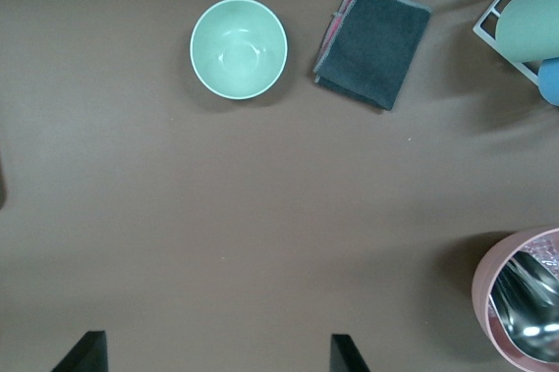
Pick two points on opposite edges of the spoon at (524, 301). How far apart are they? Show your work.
Actual size ≈ 13.4 cm
Edge pixels: (524, 252), (524, 353)
Size in the image = 353 − 252 = 101 px
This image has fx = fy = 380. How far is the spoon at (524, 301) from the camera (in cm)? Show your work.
Distance from the camera = focal length × actual size ÷ size in the image = 380 × 13.4 ÷ 101 = 50.4 cm
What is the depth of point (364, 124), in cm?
53.4
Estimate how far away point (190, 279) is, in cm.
57.0
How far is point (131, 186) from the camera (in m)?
0.551
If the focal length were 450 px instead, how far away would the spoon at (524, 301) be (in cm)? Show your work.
Distance from the camera = focal length × actual size ÷ size in the image = 450 × 13.4 ÷ 101 = 59.7 cm
